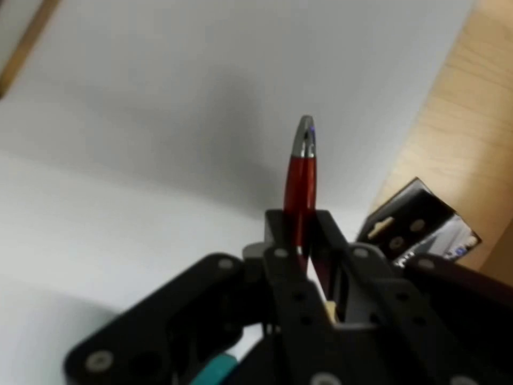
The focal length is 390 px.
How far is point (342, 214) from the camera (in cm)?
19.3
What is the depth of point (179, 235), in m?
0.197
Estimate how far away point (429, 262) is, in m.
0.119
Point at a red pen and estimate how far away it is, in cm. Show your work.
Location: (301, 174)
Opposite edges: (285, 191), (315, 193)
Apparent size = √((315 − 285)² + (193 − 191)²) = 30 px
Physical size ≈ 1.2 cm
Distance from the camera = focal length × physical size ÷ apparent size = 390 × 1.2 ÷ 30 = 15.6 cm
